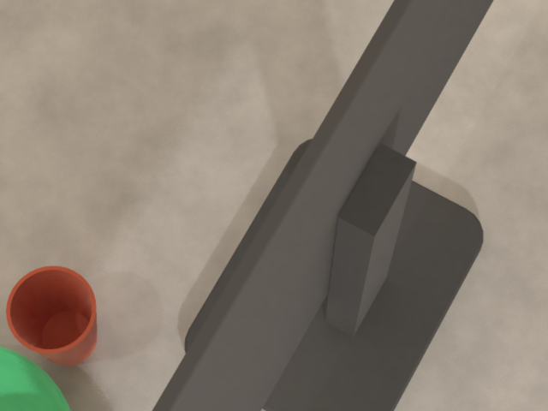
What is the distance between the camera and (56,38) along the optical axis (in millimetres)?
1240

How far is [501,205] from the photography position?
1193 mm

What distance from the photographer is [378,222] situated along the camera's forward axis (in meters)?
0.90

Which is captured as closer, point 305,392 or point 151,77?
point 305,392

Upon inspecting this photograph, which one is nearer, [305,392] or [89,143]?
[305,392]

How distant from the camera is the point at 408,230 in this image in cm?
117.6

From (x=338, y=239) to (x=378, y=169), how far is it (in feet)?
0.19

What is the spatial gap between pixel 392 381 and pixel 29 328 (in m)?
0.28

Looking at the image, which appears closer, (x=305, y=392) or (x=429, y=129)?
(x=305, y=392)

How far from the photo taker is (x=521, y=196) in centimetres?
119.5

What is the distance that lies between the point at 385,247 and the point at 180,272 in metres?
0.23

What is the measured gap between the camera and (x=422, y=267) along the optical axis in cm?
116.6

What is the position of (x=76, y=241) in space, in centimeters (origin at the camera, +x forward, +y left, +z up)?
(118.4, 15.8, -2.9)

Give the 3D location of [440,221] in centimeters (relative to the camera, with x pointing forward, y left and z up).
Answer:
(117.8, -13.3, -1.3)

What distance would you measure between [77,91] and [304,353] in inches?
11.49

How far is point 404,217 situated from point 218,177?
0.15m

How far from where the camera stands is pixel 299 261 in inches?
33.10

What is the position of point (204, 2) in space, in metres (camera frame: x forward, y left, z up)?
(1.250, 0.059, 0.172)

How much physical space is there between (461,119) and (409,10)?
46.9 centimetres

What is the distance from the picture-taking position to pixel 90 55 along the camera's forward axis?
4.051 feet

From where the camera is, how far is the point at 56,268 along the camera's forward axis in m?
1.08
